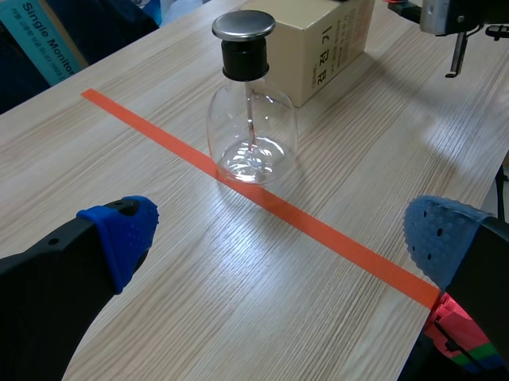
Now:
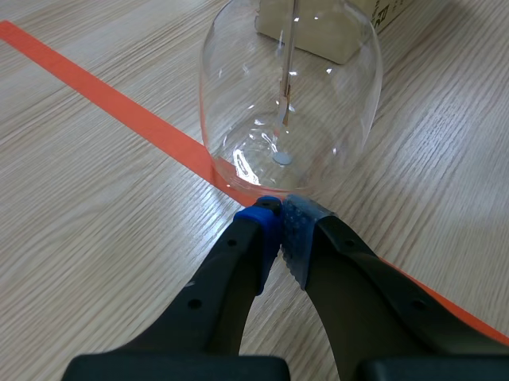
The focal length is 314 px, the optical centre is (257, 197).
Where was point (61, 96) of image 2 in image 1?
[129, 133]
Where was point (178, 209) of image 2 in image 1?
[197, 192]
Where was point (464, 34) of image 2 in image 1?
[379, 83]
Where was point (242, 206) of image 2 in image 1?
[232, 189]
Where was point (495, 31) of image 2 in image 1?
[399, 81]
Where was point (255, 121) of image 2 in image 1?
[241, 144]
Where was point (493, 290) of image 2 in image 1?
[362, 226]
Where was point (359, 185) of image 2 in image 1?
[297, 176]
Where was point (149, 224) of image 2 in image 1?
[181, 199]
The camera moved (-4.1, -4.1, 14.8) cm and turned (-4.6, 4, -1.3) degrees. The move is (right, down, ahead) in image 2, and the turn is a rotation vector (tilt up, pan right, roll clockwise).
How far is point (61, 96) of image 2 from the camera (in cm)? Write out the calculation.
In image 1: (129, 133)
Lens distortion: small
With the camera's turn undone = (129, 133) rotated by (4.6, -4, 1.3) degrees = (102, 100)
Parallax in x = 102 - 61 = 41 px
Pixels from centre = 102 - 257 = -155 px
Depth = (focal length · move right - pixels from centre · move ahead) / parallax = (314 · (-4.1) - (-155) · 14.8) / 41 = (-1287.4 - (-2294)) / 41 = 1006.6 / 41 = 24.6 cm
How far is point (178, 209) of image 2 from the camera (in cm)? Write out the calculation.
In image 1: (197, 192)
Lens distortion: small
With the camera's turn undone = (197, 192) rotated by (4.6, -4, 1.3) degrees = (174, 165)
Parallax in y = 165 - 209 = -44 px
Pixels from centre = 165 - 197 = -32 px
Depth = (focal length · move down - pixels from centre · move ahead) / parallax = (314 · (-4.1) - (-32) · 14.8) / (-44) = (-1287.4 - (-473.6)) / (-44) = -813.8 / (-44) = 18.5 cm
